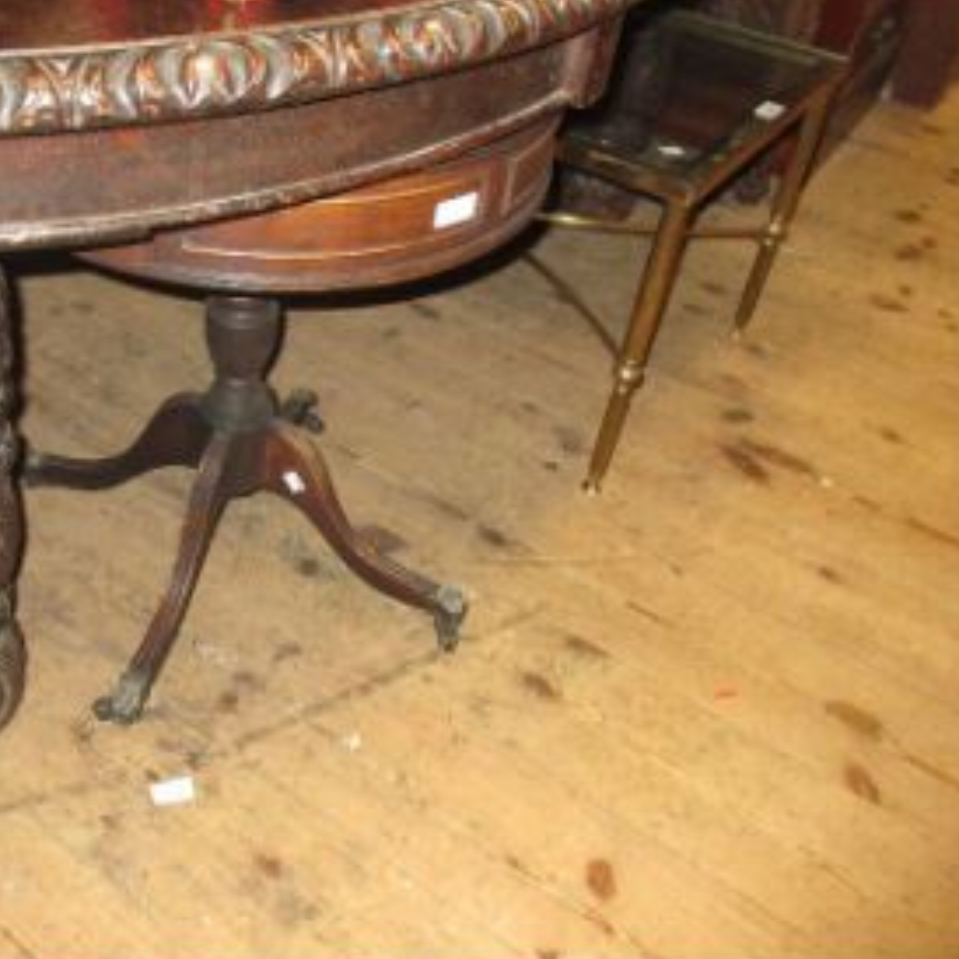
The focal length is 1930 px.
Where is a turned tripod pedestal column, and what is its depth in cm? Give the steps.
Location: (232, 470)
Opposite edges: (141, 715), (208, 299)
Size in pixels = sqrt((208 - 141)^2 + (715 - 299)^2) = 421 px
Actual size ≈ 59.0 cm
Distance = focal length * actual size / size in pixels = 1930 * 59.0 / 421 = 270.5 cm
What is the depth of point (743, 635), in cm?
274.3
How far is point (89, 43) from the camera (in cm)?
170.5
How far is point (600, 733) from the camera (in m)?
2.570
